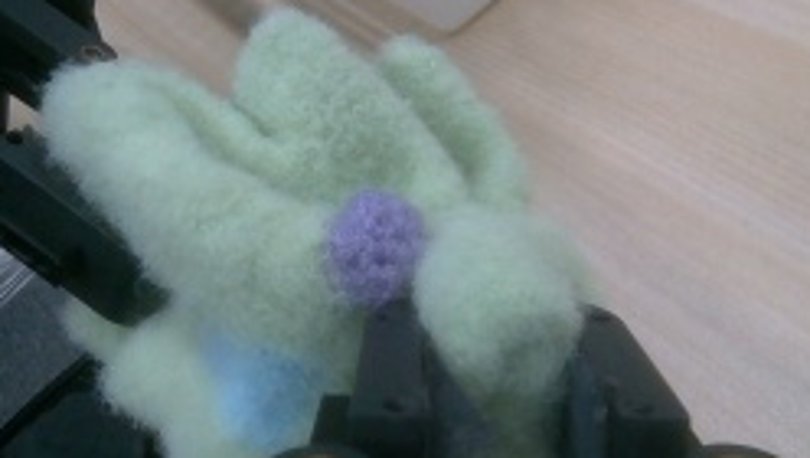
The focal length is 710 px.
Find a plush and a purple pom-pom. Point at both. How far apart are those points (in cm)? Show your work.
Plush: pixel (311, 197), depth ~ 9.9 cm
Purple pom-pom: pixel (377, 243), depth ~ 9.0 cm
Gap in the image plane ~ 1.2 cm
Depth gap = 9.9 - 9.0 = 0.9 cm
Straight-line distance = sqrt(gap in the image plane**2 + depth gap**2) = sqrt(1.2**2 + 0.9**2) = 1.5 cm
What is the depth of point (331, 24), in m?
0.26
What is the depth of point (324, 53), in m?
0.10
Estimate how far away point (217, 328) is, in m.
0.10
